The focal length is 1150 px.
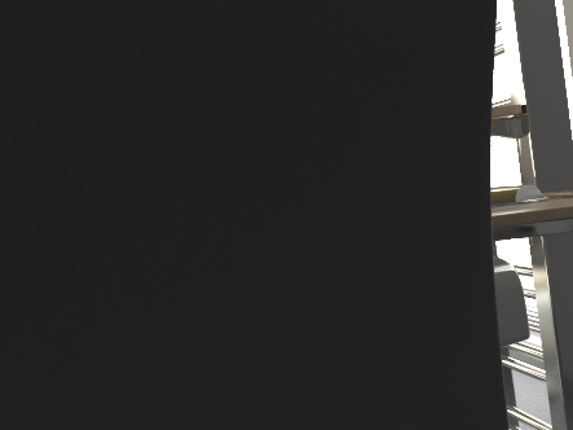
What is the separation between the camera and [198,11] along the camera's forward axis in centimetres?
89

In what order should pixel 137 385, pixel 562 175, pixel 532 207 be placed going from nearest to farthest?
pixel 137 385 < pixel 532 207 < pixel 562 175

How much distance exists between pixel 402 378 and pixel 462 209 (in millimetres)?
160

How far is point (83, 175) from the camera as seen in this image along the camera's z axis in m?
0.89

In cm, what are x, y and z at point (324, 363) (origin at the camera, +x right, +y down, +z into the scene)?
(3, 13, 99)

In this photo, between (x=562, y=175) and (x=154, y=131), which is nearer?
(x=154, y=131)

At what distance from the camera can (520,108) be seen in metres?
1.88

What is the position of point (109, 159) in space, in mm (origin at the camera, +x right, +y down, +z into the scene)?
(-139, -43, 895)

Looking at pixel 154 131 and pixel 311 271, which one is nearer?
pixel 154 131

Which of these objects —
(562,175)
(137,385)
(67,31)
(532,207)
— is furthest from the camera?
(562,175)

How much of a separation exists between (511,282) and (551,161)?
842 mm

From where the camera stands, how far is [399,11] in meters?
0.96

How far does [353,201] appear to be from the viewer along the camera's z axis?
987mm

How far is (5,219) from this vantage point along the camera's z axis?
2.87 ft

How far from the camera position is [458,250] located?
3.40 ft

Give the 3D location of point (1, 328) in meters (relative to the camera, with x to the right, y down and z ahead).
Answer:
(-0.22, 0.09, 0.89)

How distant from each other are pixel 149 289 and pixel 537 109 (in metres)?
1.11

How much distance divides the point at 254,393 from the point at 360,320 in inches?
4.5

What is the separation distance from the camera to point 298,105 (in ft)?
3.10

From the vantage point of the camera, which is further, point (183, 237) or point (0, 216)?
point (183, 237)

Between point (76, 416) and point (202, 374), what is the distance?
107 millimetres

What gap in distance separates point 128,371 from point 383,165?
278 millimetres

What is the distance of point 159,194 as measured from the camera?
0.92m
